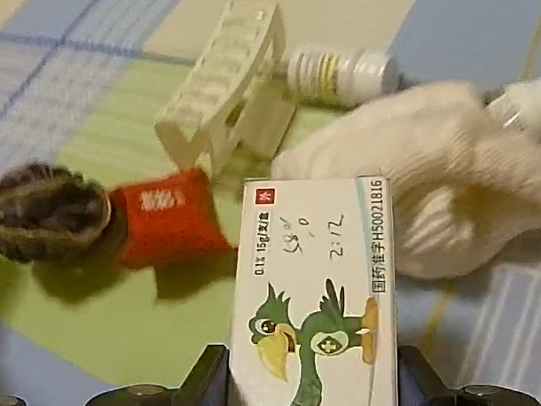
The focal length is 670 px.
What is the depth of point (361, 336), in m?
0.14
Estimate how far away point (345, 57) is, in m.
0.30
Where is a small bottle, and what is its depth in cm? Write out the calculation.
Location: (330, 75)
Endpoints: (285, 72), (401, 83)
Size in pixels = √((401 - 285)² + (83 - 72)²) = 117 px
Physical size ≈ 5.4 cm
Distance = focal length · physical size / size in pixels = 670 · 5.4 / 117 = 30.9 cm
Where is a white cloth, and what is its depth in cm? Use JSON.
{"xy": [468, 183], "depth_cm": 21.3}
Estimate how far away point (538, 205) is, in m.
0.22
